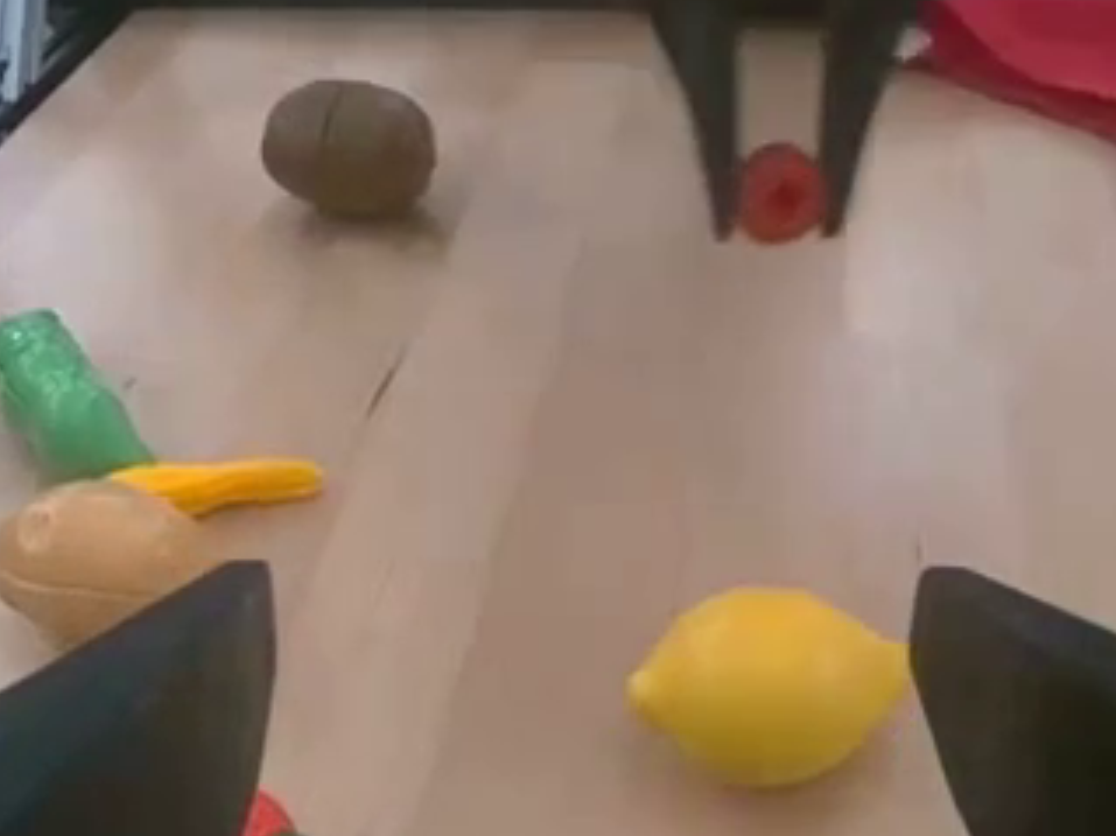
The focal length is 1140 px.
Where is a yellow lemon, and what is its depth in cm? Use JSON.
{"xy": [767, 683], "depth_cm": 23.8}
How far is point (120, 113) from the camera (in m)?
0.532
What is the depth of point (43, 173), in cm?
50.0
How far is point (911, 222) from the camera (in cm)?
41.2
